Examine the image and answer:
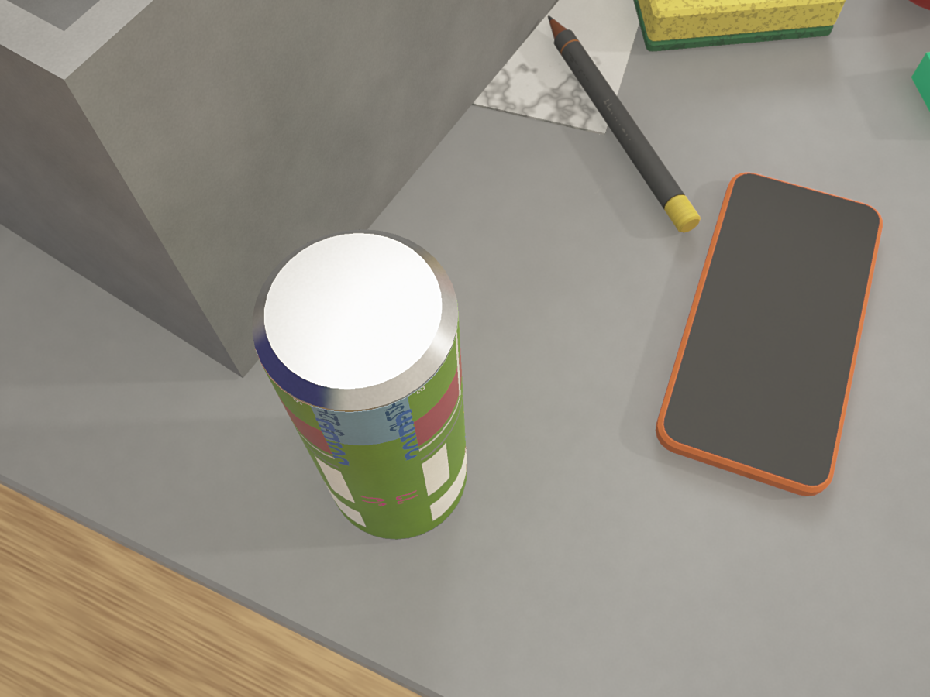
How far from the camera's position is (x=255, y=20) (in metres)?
0.253

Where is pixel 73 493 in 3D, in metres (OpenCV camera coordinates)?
(-0.153, 0.057, 0.338)

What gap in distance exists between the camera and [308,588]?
1.048 ft

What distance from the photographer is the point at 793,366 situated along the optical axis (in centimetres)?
34.7

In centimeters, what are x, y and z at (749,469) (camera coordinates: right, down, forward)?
(10.8, 4.6, 32.9)

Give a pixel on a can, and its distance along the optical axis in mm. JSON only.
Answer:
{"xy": [370, 375], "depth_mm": 210}

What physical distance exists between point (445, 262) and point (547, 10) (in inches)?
6.21

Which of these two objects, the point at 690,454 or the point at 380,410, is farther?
the point at 690,454

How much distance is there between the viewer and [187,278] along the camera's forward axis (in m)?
0.288

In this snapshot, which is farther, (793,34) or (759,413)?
(793,34)

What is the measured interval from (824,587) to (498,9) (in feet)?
0.915

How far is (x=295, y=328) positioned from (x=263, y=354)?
0.033ft

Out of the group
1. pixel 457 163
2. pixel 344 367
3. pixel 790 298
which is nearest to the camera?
pixel 344 367

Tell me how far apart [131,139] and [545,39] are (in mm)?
263

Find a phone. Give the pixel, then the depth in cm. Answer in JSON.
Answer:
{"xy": [773, 334], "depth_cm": 35.3}

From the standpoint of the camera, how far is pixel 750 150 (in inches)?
15.99

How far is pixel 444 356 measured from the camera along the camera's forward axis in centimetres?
21.6

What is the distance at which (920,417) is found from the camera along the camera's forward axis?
13.57 inches

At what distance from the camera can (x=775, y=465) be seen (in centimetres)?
32.9
